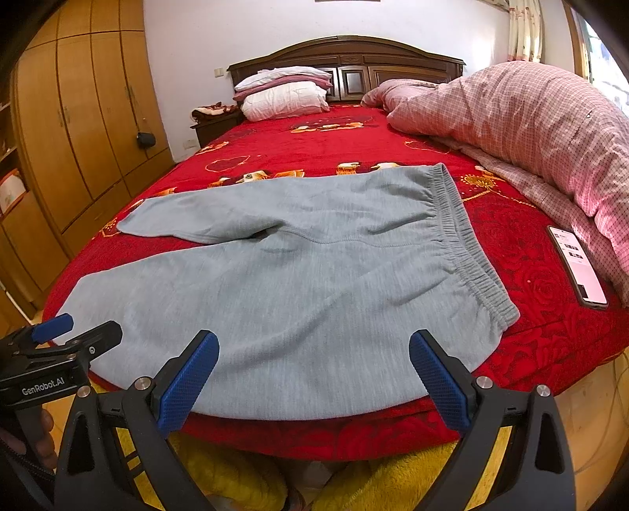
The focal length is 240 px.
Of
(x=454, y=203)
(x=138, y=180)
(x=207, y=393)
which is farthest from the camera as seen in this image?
(x=138, y=180)

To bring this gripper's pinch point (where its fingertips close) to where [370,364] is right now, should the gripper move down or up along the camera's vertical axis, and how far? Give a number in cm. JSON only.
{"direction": "down", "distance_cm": 3.6}

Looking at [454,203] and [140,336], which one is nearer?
[140,336]

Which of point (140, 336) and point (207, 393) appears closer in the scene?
point (207, 393)

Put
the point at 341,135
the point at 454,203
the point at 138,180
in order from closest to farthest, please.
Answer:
the point at 454,203 < the point at 341,135 < the point at 138,180

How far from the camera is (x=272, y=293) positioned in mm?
217

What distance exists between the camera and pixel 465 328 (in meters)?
0.164

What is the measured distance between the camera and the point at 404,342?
16.9cm

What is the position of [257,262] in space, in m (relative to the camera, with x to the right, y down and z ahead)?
(-0.059, -0.001, 0.245)

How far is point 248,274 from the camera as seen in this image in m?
0.236

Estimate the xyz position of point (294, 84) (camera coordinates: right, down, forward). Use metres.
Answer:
(-0.131, -1.129, 1.212)

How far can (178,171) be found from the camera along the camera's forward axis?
714mm

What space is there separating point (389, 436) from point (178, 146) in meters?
2.870

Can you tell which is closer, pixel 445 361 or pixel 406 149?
pixel 445 361

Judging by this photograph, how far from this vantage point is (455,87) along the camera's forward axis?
396 mm

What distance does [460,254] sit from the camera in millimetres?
221

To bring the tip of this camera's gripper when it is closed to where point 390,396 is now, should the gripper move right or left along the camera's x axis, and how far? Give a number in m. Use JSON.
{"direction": "right", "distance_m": 0.051}

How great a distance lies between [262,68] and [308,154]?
70.97 inches

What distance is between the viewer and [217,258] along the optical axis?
10.22 inches

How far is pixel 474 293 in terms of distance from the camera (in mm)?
180

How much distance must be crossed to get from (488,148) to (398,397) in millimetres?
565

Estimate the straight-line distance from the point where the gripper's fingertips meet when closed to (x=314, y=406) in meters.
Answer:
0.065

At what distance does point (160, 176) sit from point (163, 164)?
0.140 m

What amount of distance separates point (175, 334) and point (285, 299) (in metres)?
0.114

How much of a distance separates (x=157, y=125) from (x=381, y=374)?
9.192 ft

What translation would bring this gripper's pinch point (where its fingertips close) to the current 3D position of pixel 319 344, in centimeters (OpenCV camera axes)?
(0.2, 2.5, 4.8)

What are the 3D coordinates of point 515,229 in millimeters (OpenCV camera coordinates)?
(288, -50, 257)
